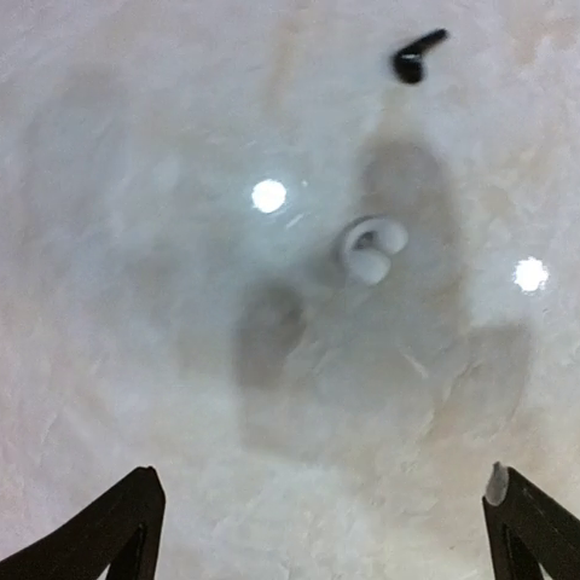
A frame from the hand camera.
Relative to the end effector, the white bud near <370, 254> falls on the right.
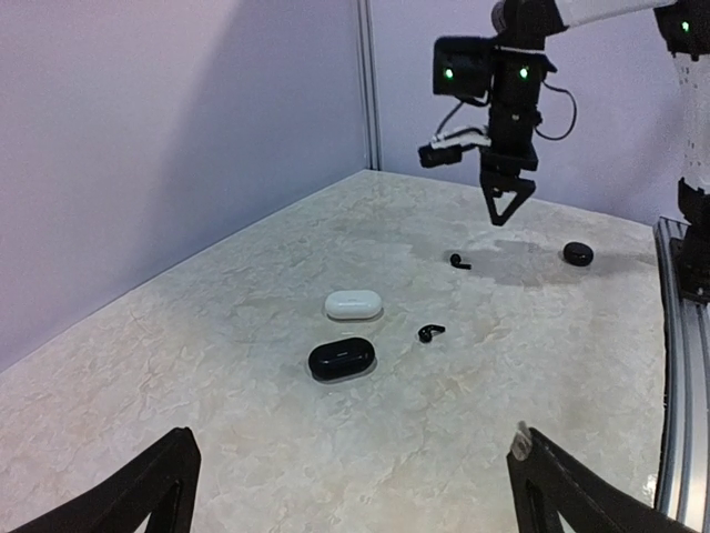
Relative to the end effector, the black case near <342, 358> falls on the left.
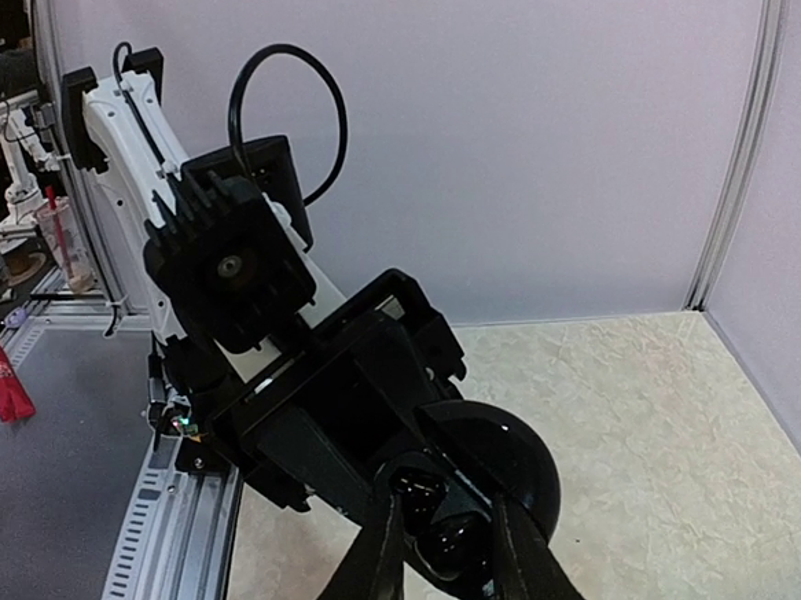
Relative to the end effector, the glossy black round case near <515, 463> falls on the right.
